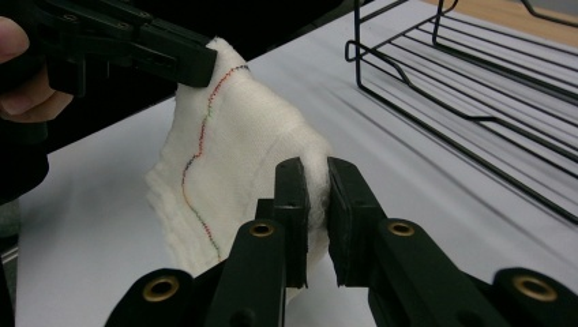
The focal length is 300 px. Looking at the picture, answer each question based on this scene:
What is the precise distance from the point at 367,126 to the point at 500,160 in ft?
0.333

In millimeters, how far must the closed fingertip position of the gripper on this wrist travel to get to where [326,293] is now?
95

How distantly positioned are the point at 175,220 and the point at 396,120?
0.648ft

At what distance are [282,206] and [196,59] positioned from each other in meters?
0.121

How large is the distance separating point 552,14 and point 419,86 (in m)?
0.222

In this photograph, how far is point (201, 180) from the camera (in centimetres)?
19.2

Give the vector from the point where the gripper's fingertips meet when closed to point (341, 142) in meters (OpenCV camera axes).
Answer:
(0.036, -0.024, 0.140)

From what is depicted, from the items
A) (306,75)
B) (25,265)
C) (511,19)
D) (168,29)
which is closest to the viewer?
(168,29)

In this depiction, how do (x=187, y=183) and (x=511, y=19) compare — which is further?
(x=511, y=19)

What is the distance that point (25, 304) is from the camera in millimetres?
202

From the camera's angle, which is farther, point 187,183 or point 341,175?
point 187,183

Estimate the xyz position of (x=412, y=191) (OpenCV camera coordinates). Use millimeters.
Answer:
(88, 20, 210)

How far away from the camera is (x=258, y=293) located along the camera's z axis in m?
0.049

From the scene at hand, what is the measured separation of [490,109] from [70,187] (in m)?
0.377

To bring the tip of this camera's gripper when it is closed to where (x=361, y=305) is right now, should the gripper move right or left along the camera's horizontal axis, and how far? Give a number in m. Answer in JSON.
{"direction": "right", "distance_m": 0.033}

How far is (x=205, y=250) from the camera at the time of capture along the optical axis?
188 mm

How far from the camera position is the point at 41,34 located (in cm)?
13.4

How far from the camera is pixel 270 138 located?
0.133 m

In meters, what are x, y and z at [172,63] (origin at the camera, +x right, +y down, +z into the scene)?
(-0.063, -0.055, 0.161)

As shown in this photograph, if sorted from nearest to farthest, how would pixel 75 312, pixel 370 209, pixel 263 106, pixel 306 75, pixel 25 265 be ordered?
pixel 370 209 → pixel 263 106 → pixel 75 312 → pixel 25 265 → pixel 306 75

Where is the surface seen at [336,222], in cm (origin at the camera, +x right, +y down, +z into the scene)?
(1.4, 1.7, 8.5)

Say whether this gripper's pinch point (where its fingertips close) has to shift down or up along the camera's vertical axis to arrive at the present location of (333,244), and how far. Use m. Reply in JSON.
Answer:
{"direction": "down", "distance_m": 0.017}

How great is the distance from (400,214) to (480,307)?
6.36 inches

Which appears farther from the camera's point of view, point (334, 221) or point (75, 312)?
point (75, 312)

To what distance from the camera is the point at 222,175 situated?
0.571 ft

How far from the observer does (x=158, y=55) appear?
0.157 m

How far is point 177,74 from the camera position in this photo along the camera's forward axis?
0.541 feet
